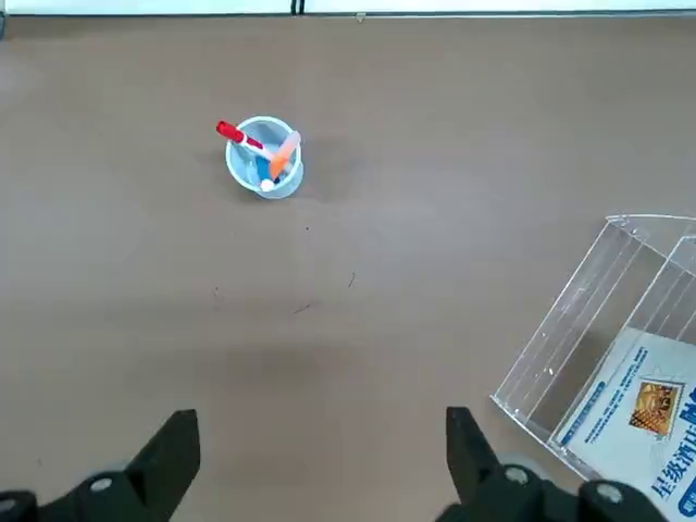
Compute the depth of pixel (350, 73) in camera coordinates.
60.2 cm
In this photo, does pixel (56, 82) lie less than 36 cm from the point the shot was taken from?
no
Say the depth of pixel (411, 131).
60.4 cm
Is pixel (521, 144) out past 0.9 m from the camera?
no
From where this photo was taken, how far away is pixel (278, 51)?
60.1 cm
